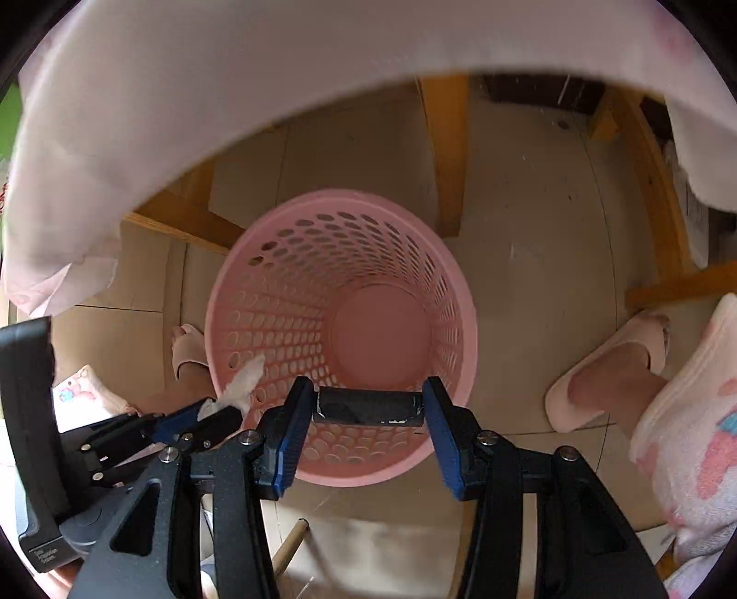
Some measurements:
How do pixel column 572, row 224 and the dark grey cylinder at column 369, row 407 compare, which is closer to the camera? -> the dark grey cylinder at column 369, row 407
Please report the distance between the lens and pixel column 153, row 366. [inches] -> about 17.8 in
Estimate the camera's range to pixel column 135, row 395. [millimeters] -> about 397 mm
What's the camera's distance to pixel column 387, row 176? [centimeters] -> about 43.3 cm
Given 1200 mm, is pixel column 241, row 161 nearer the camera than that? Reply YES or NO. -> YES
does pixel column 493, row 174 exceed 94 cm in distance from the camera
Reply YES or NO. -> NO
